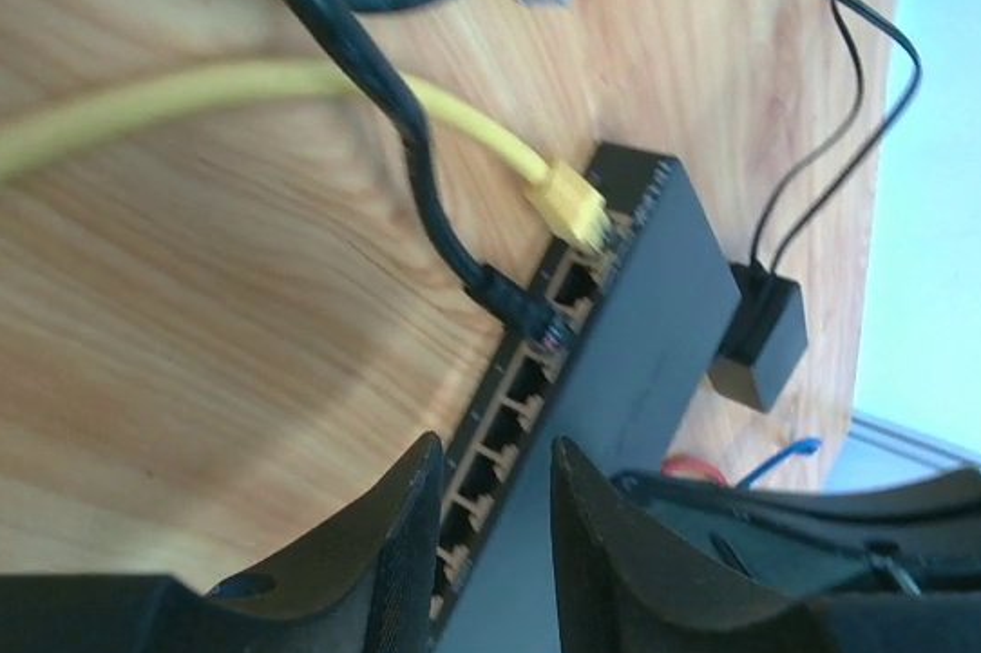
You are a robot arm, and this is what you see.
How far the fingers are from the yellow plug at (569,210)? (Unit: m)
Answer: 0.063 metres.
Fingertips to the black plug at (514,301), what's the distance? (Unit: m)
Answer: 0.039 metres.
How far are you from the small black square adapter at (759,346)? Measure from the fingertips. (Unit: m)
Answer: 0.196 metres.
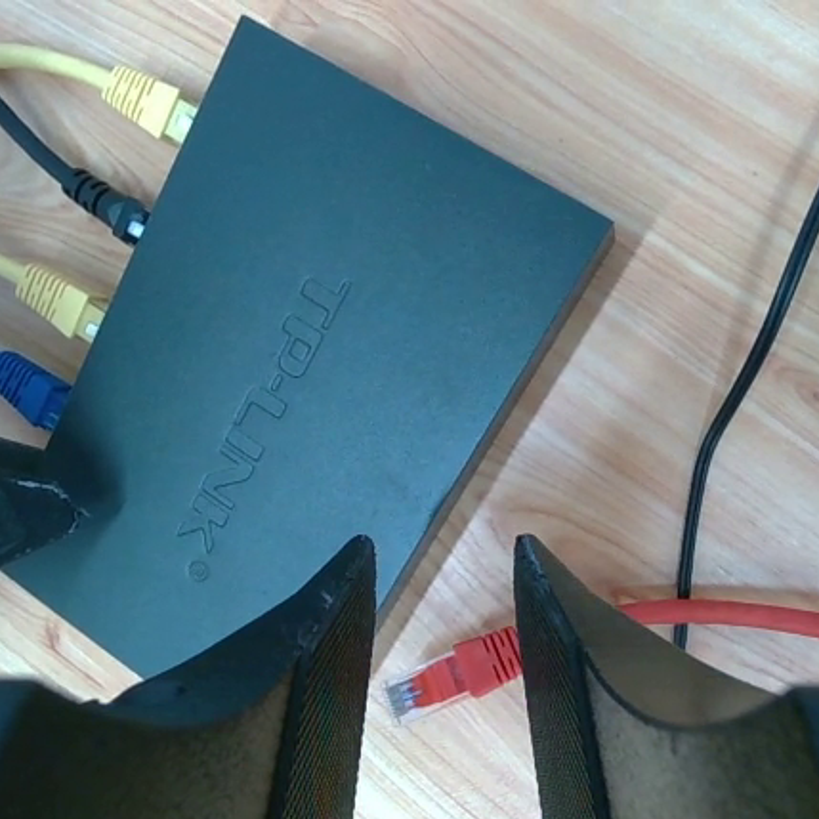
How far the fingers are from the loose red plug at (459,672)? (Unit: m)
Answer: 0.043 metres.
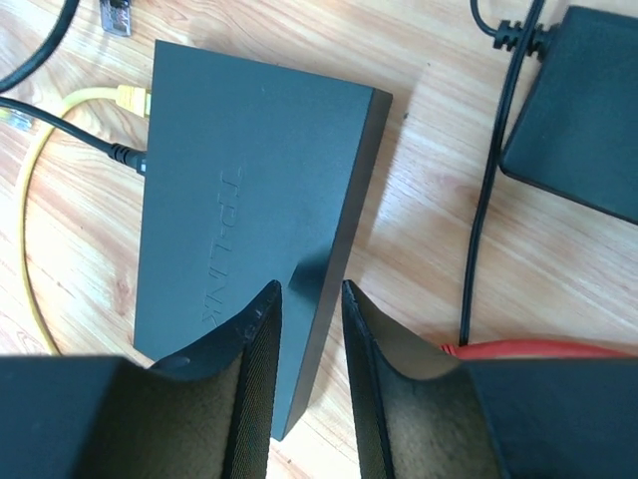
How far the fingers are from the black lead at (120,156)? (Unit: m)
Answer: 0.125 metres.
